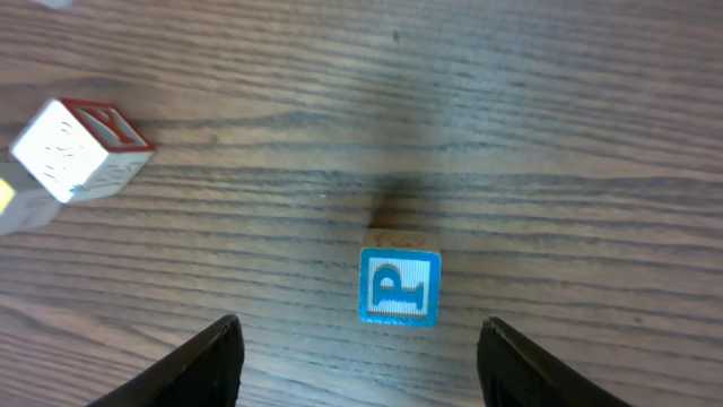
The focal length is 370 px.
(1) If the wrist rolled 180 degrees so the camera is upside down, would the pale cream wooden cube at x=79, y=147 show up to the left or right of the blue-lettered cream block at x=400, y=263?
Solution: right
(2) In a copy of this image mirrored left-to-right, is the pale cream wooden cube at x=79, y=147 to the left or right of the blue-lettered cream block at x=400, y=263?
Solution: right
